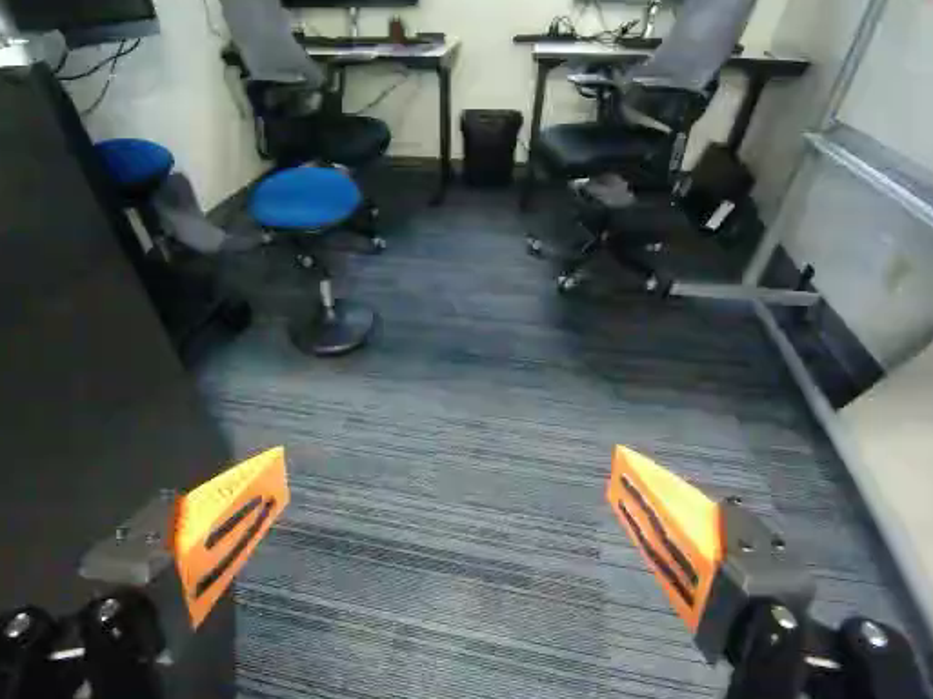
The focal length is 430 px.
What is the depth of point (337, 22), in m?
2.575
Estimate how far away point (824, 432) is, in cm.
129.8
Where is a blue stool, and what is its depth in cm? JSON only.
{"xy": [306, 201], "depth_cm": 127.3}
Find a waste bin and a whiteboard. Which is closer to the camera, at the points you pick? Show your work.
Waste bin: at (488, 128), depth ~ 259.2 cm
Whiteboard: at (924, 95), depth ~ 96.6 cm
Compare the depths: 96.6 < 259.2
Answer: whiteboard
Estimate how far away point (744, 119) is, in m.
2.332
